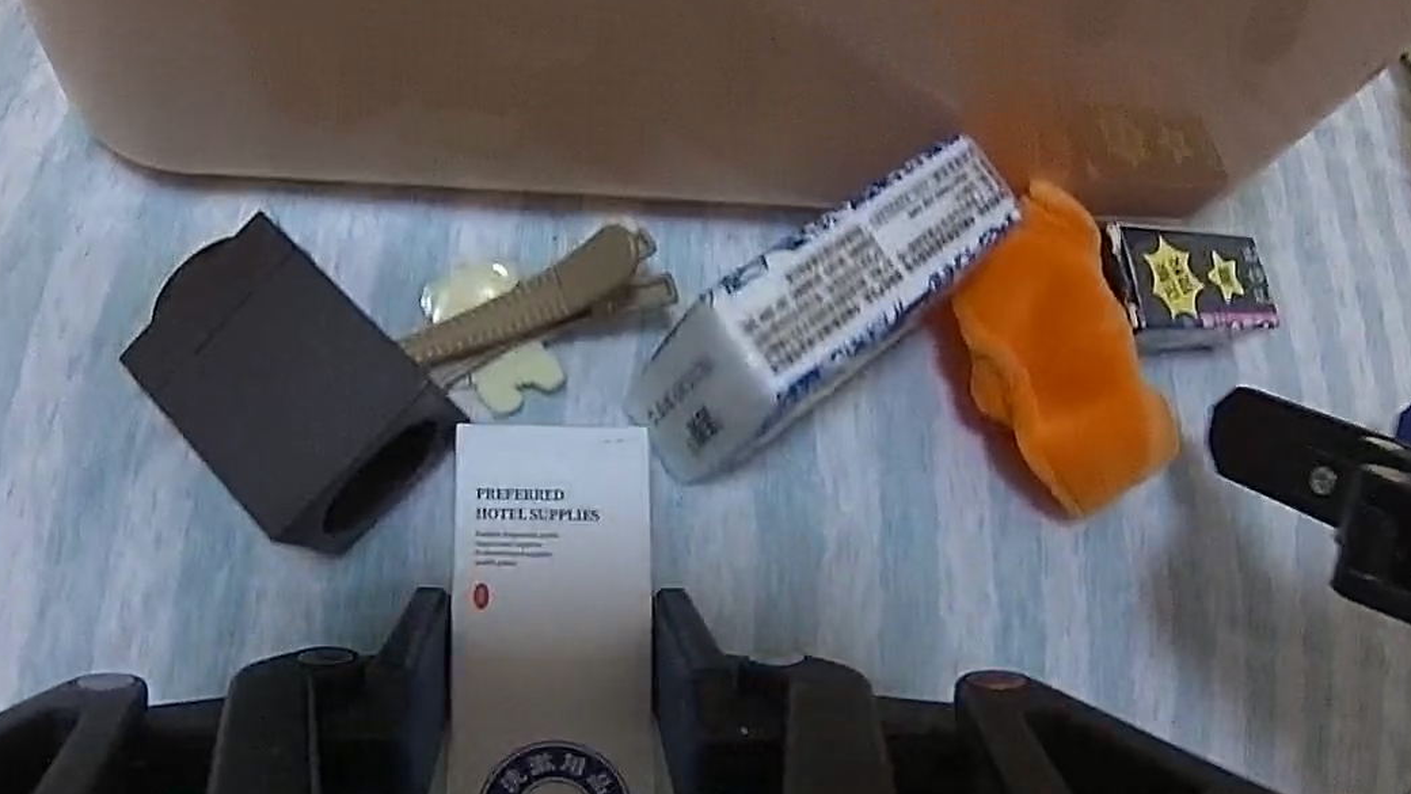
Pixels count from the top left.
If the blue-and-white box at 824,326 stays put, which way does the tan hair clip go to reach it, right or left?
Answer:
Right
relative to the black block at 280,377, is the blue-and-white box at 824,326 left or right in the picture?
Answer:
Right
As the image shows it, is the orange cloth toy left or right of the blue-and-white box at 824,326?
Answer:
Right
